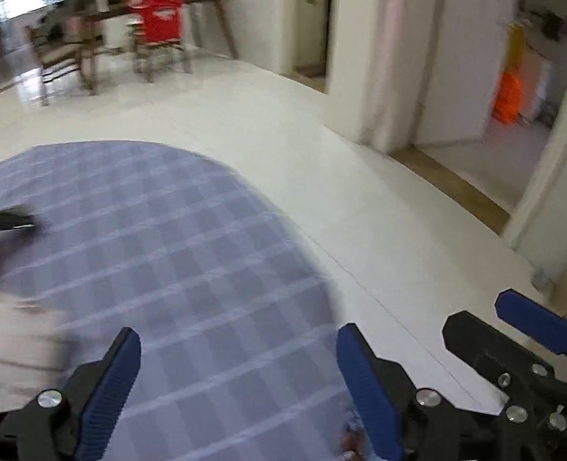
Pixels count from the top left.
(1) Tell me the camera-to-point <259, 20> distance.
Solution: 2.43 m.
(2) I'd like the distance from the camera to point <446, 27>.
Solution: 1.37 m.
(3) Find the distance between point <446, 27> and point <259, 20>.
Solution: 1.65 m.
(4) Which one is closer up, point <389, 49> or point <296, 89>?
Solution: Point <389, 49>.
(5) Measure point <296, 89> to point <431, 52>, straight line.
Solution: 1.17 m.
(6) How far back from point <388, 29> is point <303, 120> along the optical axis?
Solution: 0.68 m.
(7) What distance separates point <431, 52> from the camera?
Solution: 1.46 m.
